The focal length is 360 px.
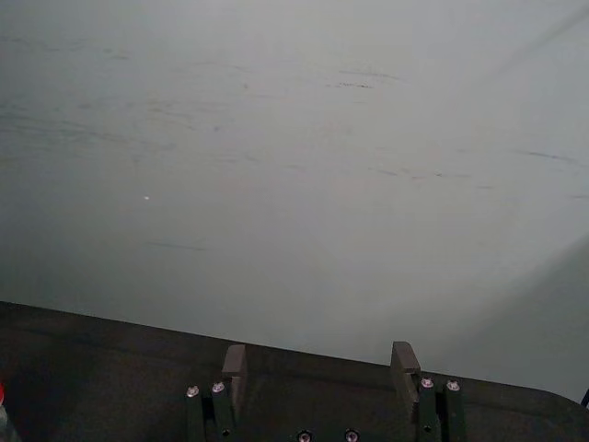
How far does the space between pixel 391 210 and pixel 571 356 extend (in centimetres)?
45.7

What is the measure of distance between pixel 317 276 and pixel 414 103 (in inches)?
13.26

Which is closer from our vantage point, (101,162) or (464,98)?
(464,98)

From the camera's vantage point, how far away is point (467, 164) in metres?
0.570

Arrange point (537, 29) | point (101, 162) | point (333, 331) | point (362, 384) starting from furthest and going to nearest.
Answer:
point (333, 331) > point (101, 162) > point (537, 29) > point (362, 384)

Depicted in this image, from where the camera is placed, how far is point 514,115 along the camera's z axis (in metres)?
0.539

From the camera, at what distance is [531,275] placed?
62.6 centimetres

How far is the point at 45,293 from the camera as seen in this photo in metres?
0.759

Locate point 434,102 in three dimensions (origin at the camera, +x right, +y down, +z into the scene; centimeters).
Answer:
(21.3, -18.0, 54.4)

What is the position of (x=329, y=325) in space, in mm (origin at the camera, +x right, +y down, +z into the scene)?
(70, 202, 705)

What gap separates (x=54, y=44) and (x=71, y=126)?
0.129m

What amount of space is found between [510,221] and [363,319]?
308 millimetres

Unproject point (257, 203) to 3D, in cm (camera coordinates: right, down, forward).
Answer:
(-6.4, -3.2, 63.3)

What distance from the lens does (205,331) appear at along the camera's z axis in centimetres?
74.7

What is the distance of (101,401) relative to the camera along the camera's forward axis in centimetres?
32.8

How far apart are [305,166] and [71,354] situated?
0.409m

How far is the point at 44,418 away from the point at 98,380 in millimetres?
47

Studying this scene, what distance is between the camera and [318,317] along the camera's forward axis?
2.299 feet

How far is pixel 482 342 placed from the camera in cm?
68.3

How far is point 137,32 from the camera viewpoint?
1.834 ft

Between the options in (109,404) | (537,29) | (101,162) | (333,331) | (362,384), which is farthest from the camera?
(333,331)

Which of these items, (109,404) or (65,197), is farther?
(65,197)

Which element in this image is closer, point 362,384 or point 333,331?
point 362,384
